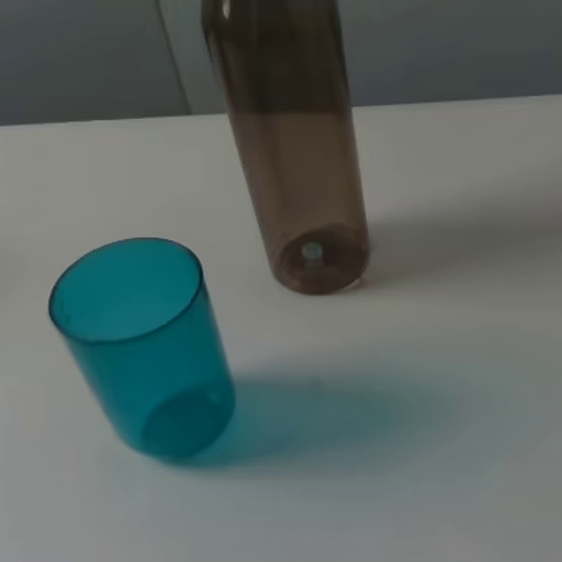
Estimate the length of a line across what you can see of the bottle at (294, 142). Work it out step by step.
Real size: about 5.7 cm
Edge pixels: (238, 150), (353, 134)
Size in pixels = sqrt((353 - 238)^2 + (150 - 134)^2) = 116 px
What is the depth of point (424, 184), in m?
0.58
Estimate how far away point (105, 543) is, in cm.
43.0
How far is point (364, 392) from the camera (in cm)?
47.3
